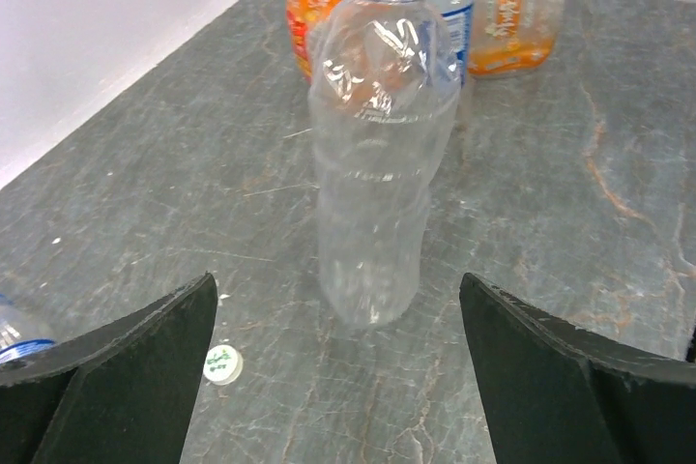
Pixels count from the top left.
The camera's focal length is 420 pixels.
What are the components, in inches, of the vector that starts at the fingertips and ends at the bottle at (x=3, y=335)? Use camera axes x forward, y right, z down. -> (7.4, -10.8, 2.5)
